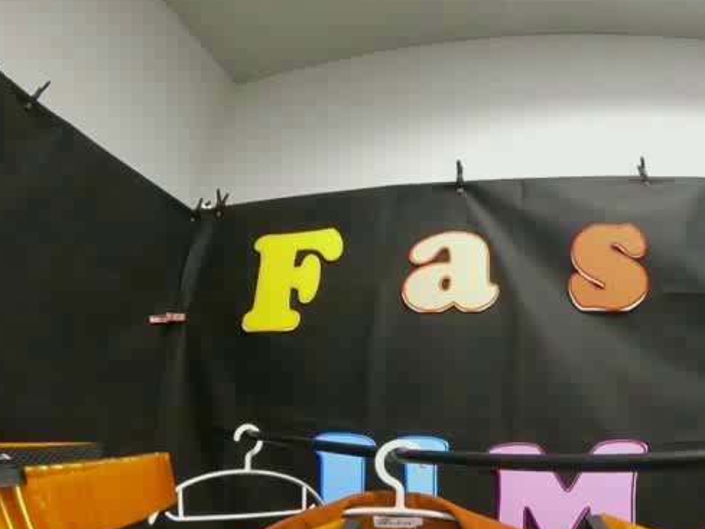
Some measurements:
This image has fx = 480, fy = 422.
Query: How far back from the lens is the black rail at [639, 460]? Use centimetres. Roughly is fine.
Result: approximately 25 cm
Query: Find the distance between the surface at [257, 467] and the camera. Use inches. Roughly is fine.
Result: approximately 39 in
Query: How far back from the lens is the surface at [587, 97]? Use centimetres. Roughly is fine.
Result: approximately 179 cm
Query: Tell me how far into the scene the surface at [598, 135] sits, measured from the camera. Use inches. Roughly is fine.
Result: approximately 65 in
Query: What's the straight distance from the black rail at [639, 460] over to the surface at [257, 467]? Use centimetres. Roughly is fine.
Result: approximately 94 cm
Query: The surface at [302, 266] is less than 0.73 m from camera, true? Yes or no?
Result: no
